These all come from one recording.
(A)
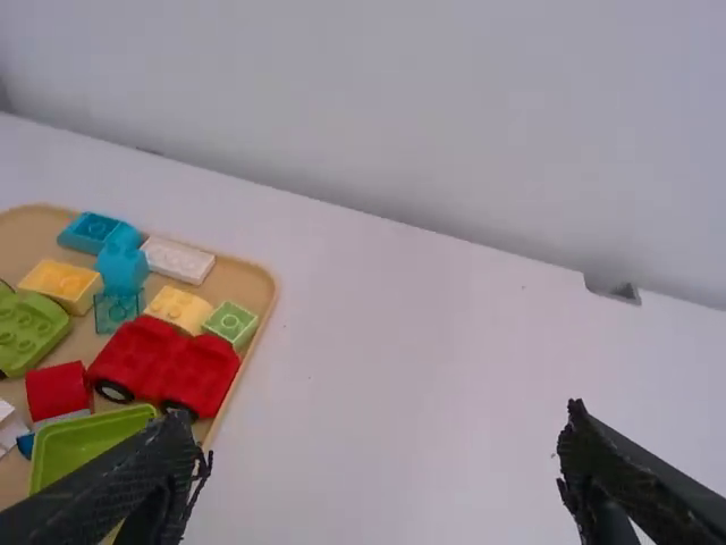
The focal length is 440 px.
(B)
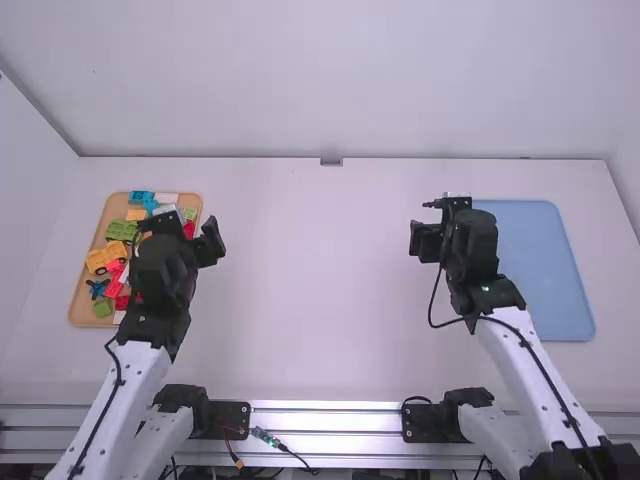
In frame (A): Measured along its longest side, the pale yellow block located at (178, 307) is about 4.4 centimeters.
